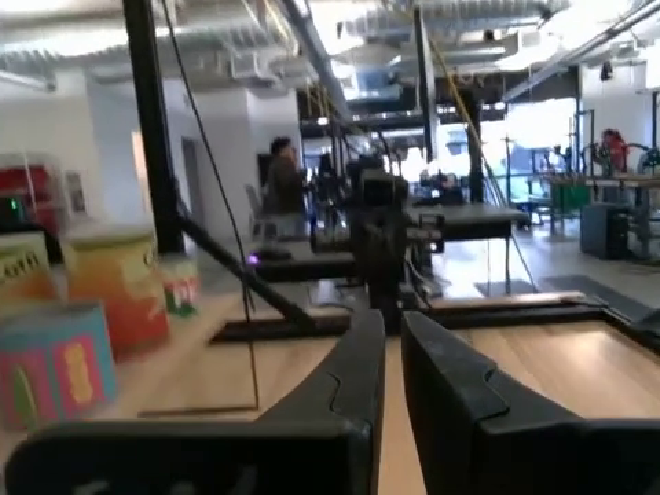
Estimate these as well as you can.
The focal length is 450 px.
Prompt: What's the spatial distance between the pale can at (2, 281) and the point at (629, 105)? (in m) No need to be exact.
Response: 6.91m

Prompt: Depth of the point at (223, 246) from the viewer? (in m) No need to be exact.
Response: 0.78m

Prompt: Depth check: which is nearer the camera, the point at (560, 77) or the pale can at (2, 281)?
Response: the pale can at (2, 281)

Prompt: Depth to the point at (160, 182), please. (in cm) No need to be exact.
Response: 75cm

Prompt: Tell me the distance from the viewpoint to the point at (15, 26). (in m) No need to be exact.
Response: 3.85m

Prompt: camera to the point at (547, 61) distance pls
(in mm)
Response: 5511mm

